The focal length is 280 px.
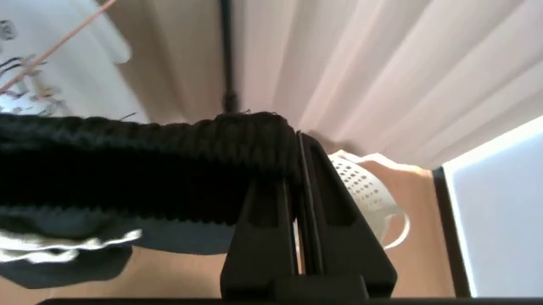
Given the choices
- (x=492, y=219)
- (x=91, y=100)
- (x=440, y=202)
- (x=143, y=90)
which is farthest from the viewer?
(x=440, y=202)

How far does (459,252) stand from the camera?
1.224 m

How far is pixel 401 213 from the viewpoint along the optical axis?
963mm

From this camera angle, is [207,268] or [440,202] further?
[440,202]

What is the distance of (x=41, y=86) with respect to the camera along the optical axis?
57.9 cm

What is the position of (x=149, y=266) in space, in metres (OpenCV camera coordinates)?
(-0.489, 0.461, 1.110)

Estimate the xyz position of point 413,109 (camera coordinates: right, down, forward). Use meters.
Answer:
(0.514, -0.155, 0.994)

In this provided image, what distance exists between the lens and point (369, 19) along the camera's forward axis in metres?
0.655

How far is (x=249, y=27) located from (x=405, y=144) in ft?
3.085

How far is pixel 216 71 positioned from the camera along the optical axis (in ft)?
2.893

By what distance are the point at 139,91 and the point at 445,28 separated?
35.14 inches

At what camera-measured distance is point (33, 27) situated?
0.507 metres

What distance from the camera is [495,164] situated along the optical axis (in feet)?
3.647

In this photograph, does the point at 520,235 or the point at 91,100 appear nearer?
the point at 91,100

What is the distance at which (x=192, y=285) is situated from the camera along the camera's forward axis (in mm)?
1102

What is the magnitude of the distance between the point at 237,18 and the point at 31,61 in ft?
1.400

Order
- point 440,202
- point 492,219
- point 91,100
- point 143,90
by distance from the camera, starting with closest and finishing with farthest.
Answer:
1. point 91,100
2. point 143,90
3. point 492,219
4. point 440,202

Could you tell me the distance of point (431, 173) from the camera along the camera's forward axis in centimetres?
149.0

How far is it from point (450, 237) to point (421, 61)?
3.068ft

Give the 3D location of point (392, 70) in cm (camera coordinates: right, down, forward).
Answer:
(35.4, -23.9, 80.5)

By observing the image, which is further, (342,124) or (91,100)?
(342,124)

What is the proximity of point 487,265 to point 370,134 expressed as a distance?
0.681 metres

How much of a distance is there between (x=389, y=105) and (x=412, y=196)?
2.145 ft
